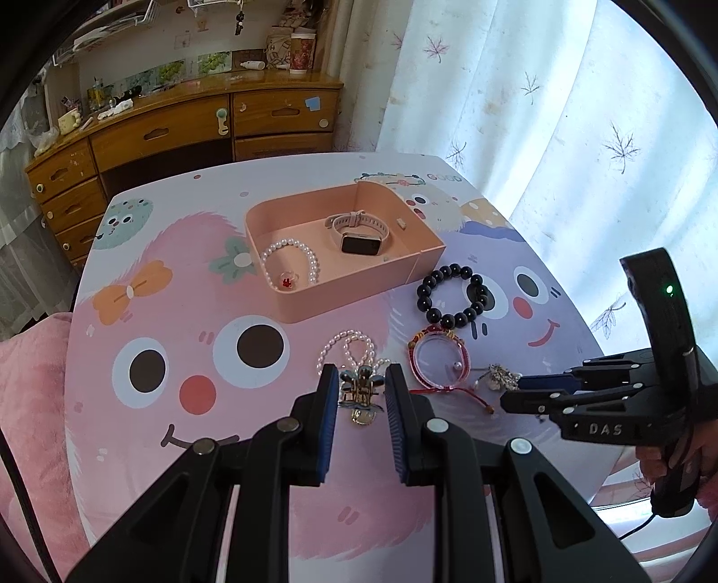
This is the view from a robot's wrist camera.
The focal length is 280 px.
Depth reading at pixel [445, 284]?
Options: 0.191 m | 0.489 m | 0.305 m | 0.783 m

0.305 m

Check whether the distance from the camera to pixel [513, 297] is below 0.59 m.
Options: Yes | No

Yes

How far is pixel [445, 284] away from pixel [205, 114]?
Options: 3.917 m | 1.788 m | 8.583 m | 0.816 m

0.816 m

Estimate how far from the lens pixel [339, 283] is.
Options: 0.229 m | 0.022 m | 0.048 m | 0.105 m

0.229 m

Quick one: pixel [205, 114] or pixel [257, 140], which is farther out from the camera?
Options: pixel [257, 140] | pixel [205, 114]

pixel [257, 140]

I'd like the distance from the camera to pixel [192, 117].
Options: 0.565 m | 0.390 m | 0.818 m

0.565 m

Can you tell how far pixel [251, 184] is from the camera?
Options: 0.547 m | 0.360 m

0.360 m

